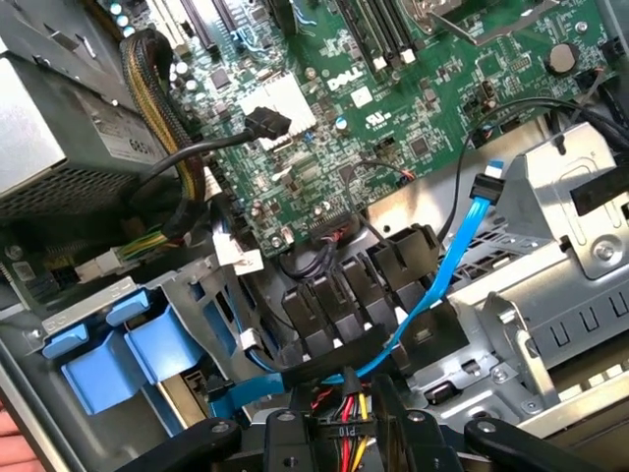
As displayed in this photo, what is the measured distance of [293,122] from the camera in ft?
0.927

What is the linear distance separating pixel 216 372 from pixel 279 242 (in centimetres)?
13.6

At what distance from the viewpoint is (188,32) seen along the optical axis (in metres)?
0.284

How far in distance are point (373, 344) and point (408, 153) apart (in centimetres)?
17.5

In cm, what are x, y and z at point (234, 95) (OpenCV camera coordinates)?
(-6.0, -10.9, 29.0)

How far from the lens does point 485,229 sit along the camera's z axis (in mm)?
311

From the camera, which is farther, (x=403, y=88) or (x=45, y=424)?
(x=403, y=88)

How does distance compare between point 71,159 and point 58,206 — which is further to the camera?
point 58,206

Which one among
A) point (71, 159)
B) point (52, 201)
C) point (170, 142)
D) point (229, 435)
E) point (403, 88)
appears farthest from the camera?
point (403, 88)

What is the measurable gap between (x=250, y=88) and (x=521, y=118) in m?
0.208

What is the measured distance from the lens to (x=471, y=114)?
29.5cm

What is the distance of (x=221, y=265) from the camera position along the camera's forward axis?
0.239 metres

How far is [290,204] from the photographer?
0.983 ft

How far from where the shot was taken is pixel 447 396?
0.219 m

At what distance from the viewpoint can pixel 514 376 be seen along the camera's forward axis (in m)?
0.203

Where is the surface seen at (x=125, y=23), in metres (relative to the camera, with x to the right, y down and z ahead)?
(-0.135, -0.155, 0.273)

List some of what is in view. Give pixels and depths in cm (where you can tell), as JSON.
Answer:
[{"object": "black cable plug", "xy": [346, 430]}, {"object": "blue data cable", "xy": [432, 295]}, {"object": "silver metal bracket", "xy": [570, 246], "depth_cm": 22.6}]

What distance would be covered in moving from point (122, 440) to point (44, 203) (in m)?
0.125
